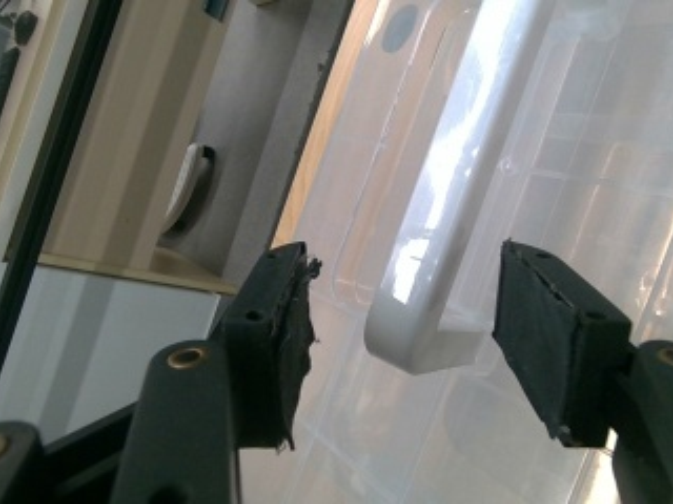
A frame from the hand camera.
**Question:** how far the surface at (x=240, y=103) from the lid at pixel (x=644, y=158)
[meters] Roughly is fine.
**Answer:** 1.80 meters

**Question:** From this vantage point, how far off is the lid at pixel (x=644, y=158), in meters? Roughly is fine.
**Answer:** 0.26 meters

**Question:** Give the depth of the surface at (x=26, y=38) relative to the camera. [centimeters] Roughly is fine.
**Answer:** 122 centimeters

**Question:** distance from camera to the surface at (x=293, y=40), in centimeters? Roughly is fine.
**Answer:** 170 centimeters

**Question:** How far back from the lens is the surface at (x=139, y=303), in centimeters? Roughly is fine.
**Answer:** 138 centimeters

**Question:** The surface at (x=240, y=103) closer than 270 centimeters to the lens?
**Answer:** yes

